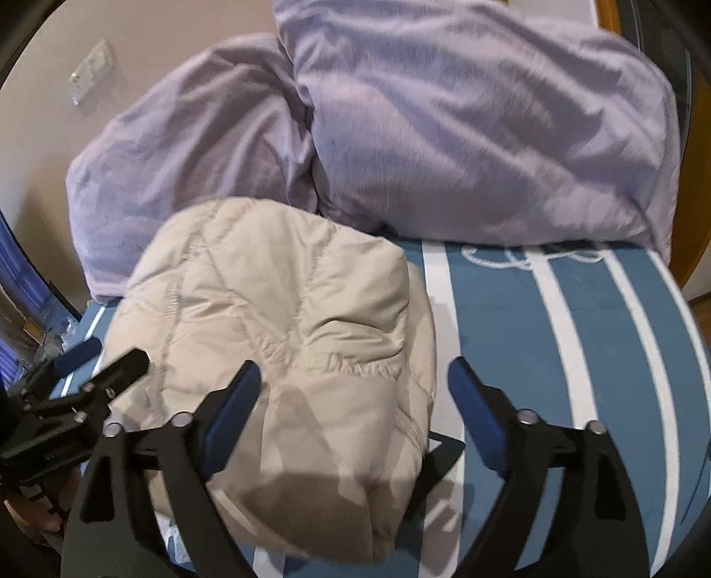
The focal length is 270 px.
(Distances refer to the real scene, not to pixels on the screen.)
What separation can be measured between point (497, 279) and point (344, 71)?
288 mm

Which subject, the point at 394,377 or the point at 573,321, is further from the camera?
the point at 573,321

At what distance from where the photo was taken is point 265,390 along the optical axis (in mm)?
116

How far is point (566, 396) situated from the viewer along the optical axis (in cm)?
17.3

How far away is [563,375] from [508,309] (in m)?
0.090

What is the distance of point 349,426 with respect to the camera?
105mm

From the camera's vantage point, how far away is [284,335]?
142 mm

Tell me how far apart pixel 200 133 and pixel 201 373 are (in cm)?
30.0

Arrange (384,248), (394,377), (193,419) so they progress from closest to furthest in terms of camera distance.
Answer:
(193,419) < (394,377) < (384,248)

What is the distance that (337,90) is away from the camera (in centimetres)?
23.6

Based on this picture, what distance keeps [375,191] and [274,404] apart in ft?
0.796

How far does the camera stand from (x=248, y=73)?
249 millimetres

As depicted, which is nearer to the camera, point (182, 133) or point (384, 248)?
point (384, 248)

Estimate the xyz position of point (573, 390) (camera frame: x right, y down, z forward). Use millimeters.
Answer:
(195, 90, 174)

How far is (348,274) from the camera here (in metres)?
0.154

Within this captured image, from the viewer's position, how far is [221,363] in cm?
12.4

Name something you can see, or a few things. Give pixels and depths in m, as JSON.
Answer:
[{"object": "pillows", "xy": [466, 133], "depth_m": 0.215}]

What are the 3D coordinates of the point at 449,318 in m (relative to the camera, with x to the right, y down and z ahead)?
(0.093, 0.028, 0.257)
